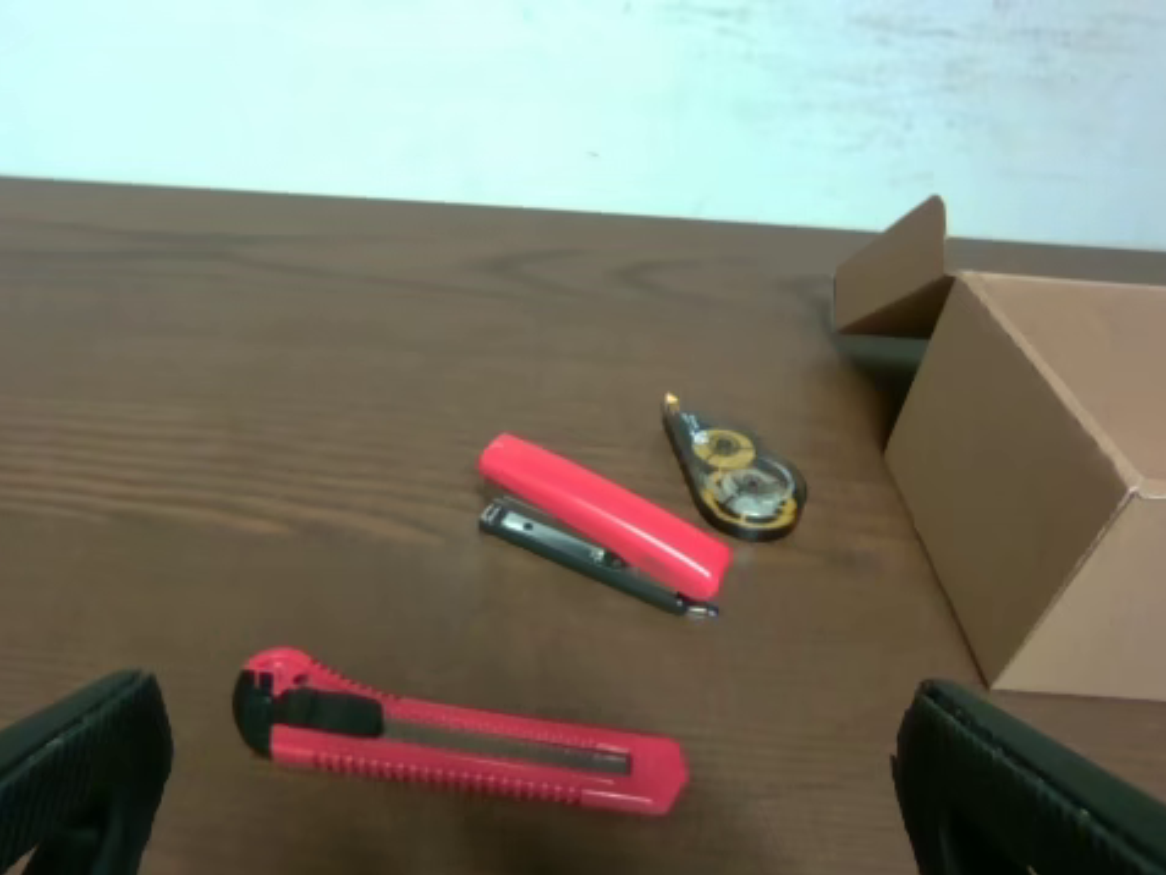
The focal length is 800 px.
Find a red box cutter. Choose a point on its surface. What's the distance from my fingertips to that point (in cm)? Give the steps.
Where the fingertips would meet: pixel (521, 723), depth ≈ 9.5 cm
Red box cutter: pixel (319, 722), depth ≈ 24.7 cm
Ahead = object depth - fingertip depth = 24.7 - 9.5 = 15.2 cm
Right of the fingertips ≈ -6.5 cm
Down from the fingertips ≈ 5.4 cm
Distance = √(ahead² + right² + down²) = √(15.2² + (-6.5)² + 5.4²) = 17.4 cm
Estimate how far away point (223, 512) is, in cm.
33.3
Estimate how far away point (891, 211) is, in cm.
58.9
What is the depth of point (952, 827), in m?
0.085
